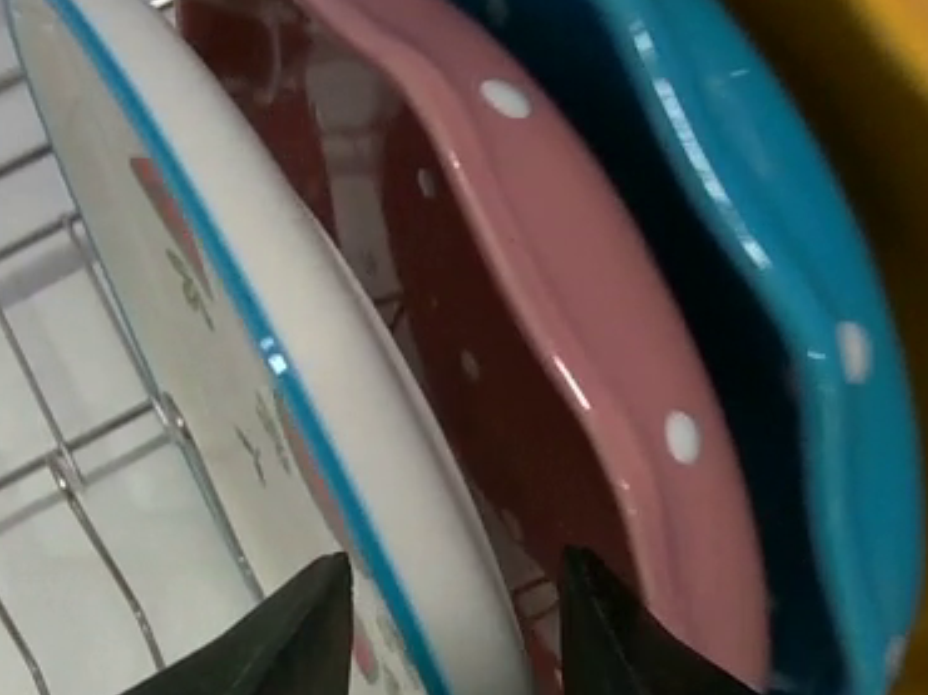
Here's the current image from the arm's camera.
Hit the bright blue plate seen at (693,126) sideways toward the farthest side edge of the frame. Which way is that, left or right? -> left
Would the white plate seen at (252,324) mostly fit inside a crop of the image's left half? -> yes
